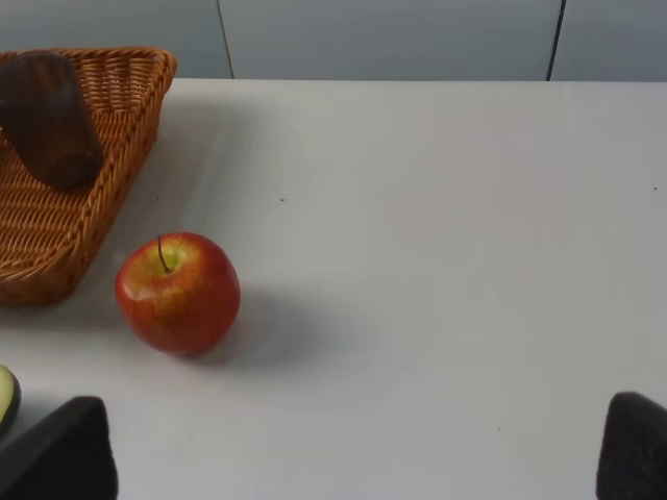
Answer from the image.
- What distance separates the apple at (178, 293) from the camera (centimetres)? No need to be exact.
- 41 centimetres
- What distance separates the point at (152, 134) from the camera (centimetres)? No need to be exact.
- 61 centimetres
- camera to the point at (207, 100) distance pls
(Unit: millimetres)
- 672 millimetres
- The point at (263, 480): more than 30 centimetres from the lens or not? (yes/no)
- Yes
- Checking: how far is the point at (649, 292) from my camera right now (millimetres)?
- 466 millimetres
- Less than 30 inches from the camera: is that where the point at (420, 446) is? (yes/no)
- Yes
